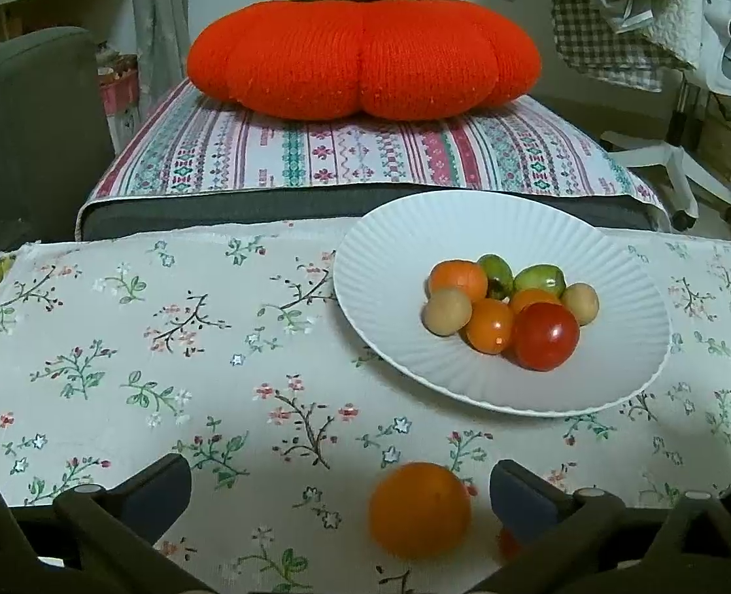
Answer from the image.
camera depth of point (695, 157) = 169.0 cm
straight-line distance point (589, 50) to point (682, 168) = 48.8 cm
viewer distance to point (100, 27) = 140.2 cm
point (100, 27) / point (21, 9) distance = 36.0 cm
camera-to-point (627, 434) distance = 24.5 cm
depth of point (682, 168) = 121.8 cm
